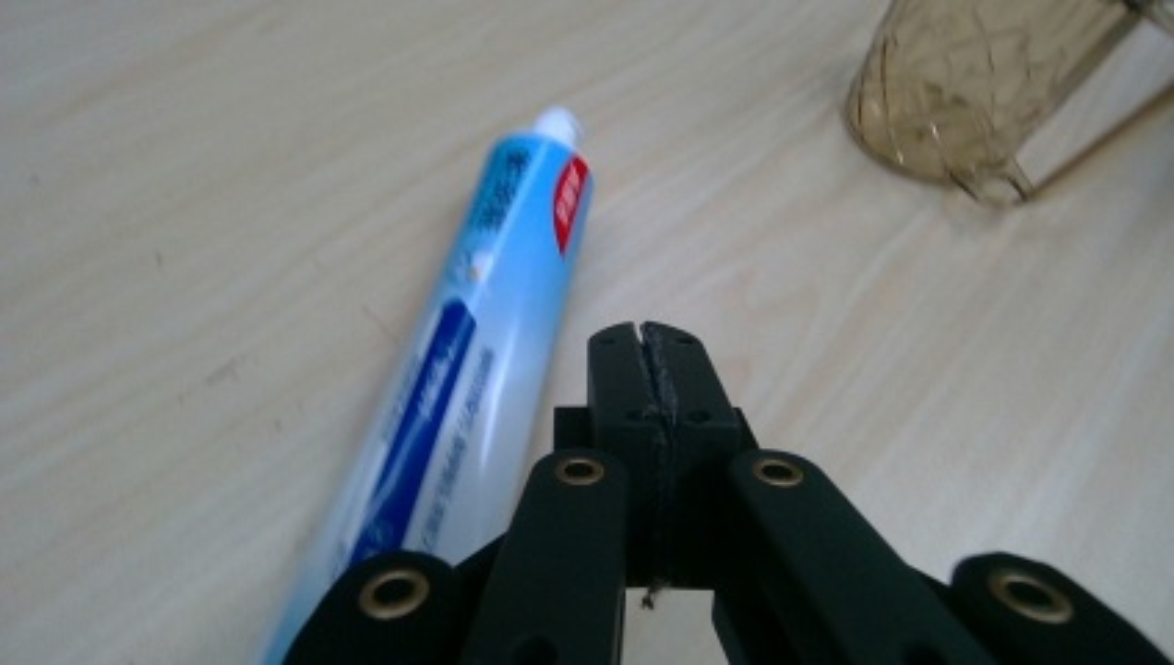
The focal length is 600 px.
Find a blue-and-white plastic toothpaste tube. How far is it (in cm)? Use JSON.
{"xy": [425, 500], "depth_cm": 14.2}
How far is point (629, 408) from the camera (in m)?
0.08
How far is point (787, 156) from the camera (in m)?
0.25
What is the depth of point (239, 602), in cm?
15.1
